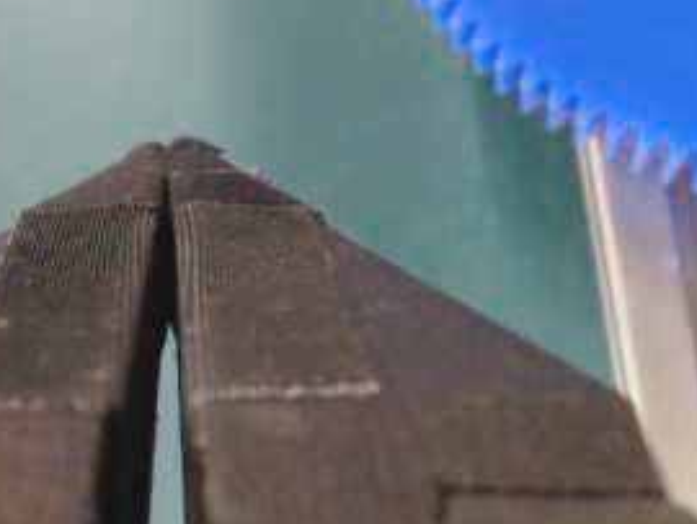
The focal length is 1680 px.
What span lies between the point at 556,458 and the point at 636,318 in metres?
0.180

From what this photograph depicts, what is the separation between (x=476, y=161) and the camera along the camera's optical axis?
292 millimetres

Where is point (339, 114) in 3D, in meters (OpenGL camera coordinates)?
(-0.002, 0.026, -0.295)

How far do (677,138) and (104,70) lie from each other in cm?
11.0

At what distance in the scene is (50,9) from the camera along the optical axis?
304 mm

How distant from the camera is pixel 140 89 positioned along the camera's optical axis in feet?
0.983

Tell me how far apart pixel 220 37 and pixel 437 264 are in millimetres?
57

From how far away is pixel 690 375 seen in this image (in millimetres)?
264

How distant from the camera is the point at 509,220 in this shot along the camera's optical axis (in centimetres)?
29.0

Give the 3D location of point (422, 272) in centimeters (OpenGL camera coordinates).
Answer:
(1.2, -0.2, -29.0)

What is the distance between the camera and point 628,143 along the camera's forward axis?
24.8cm

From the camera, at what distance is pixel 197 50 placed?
0.983 ft

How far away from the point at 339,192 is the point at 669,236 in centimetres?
5.8

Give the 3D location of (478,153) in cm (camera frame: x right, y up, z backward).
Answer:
(2.2, 1.9, -29.2)

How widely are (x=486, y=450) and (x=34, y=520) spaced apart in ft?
0.078

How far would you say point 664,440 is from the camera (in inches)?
10.32

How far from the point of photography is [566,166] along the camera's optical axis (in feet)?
0.953

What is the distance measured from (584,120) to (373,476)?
0.530 feet
